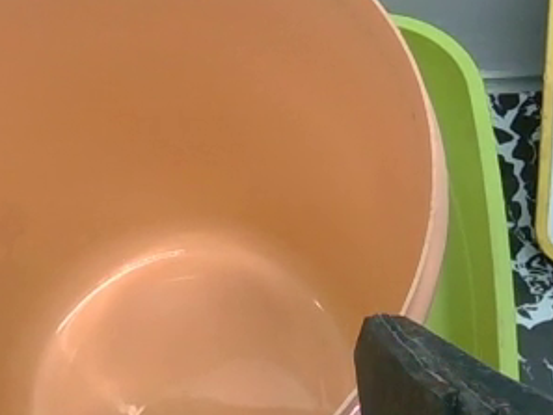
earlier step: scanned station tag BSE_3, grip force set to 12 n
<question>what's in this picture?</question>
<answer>a close view into an empty-looking orange round container, with a lime green container next to it, a black and white patterned surface, and a dark gripper part at the bottom right.</answer>
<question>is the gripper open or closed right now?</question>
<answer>can't tell, since only one dark part of it is in view.</answer>
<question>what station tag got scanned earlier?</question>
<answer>BSE_3</answer>
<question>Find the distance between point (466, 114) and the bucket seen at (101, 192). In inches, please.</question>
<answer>Approximately 7.9 in.</answer>
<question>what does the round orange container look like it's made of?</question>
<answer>smooth, shiny plastic</answer>
